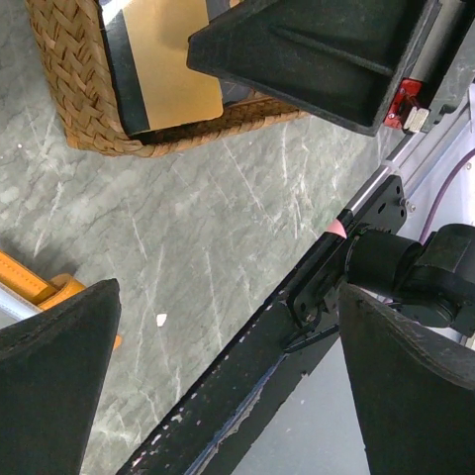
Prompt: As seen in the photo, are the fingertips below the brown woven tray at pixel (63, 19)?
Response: yes

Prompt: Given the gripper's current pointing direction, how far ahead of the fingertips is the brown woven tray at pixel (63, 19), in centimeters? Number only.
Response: 10.5

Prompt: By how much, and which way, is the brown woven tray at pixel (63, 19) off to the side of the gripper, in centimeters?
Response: 7.2 left

